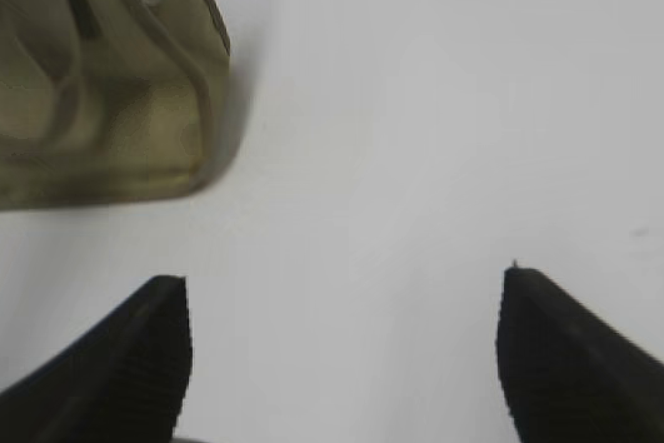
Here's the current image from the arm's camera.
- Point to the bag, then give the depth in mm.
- (74, 66), 390 mm
